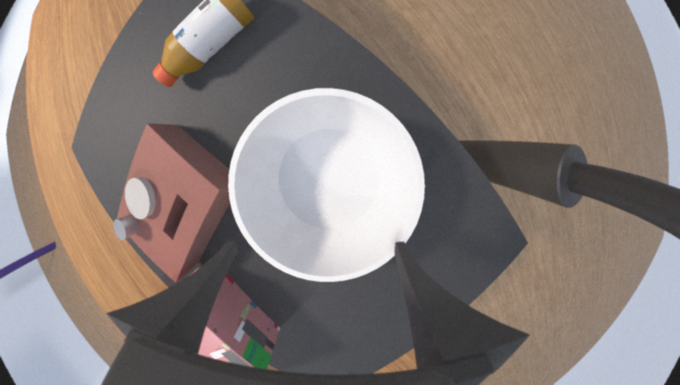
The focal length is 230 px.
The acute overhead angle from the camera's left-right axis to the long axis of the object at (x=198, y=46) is 39°.
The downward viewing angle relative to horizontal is 78°.
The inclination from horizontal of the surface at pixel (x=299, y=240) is 61°.
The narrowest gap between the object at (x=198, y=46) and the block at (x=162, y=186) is 4 cm.
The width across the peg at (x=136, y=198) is 4 cm.
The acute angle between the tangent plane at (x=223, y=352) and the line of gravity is 90°.
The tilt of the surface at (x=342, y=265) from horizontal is 85°.
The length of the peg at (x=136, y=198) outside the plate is 1 cm.
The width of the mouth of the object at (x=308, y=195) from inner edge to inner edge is 14 cm.
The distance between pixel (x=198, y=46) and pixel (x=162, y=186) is 14 cm.
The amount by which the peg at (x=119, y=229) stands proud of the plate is 2 cm.
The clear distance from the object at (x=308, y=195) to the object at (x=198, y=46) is 11 cm.
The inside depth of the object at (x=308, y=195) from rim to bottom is 6 cm.
